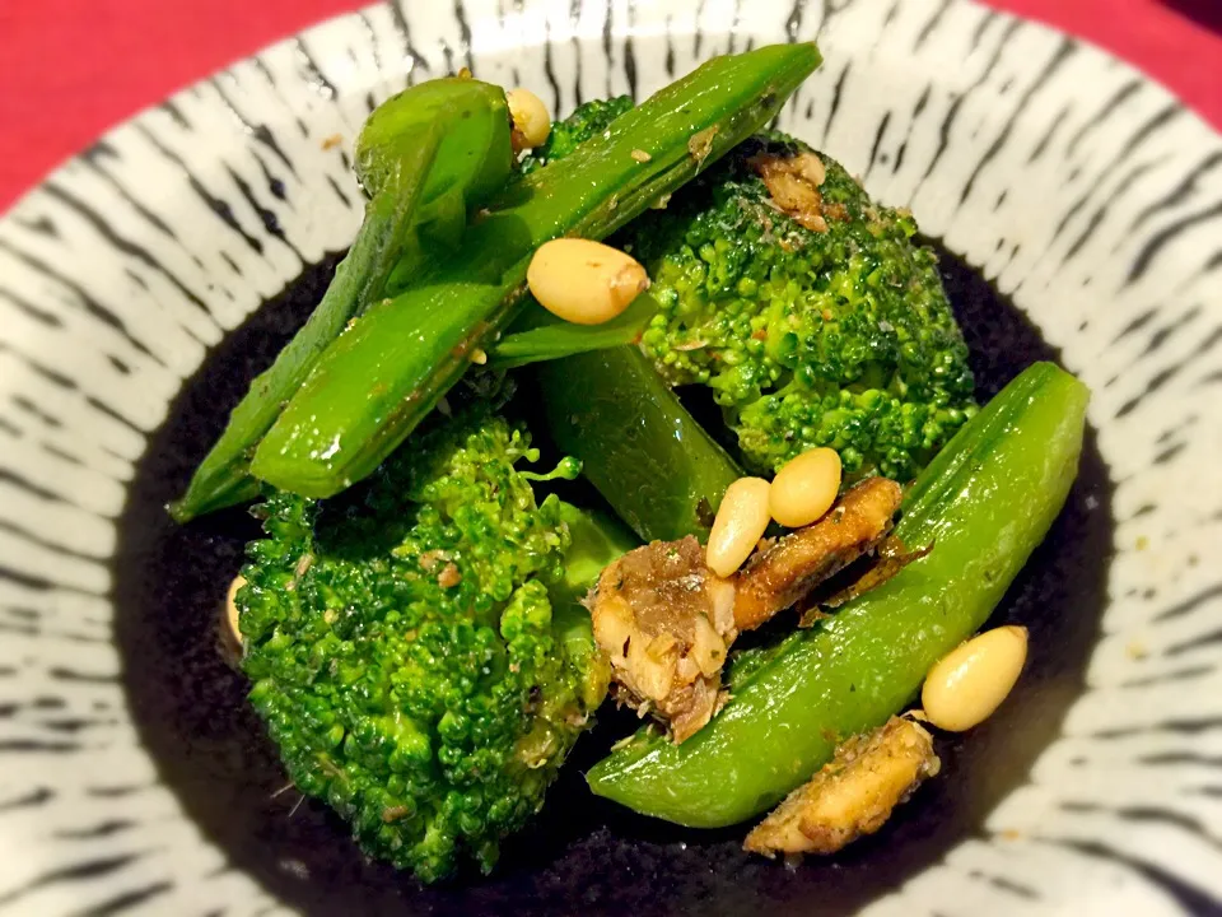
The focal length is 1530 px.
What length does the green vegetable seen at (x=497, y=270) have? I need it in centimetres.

7 cm

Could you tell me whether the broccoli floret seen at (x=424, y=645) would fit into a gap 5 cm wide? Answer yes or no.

yes

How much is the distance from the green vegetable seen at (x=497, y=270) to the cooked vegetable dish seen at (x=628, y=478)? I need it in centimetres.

3 cm

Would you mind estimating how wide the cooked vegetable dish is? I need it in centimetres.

10 cm

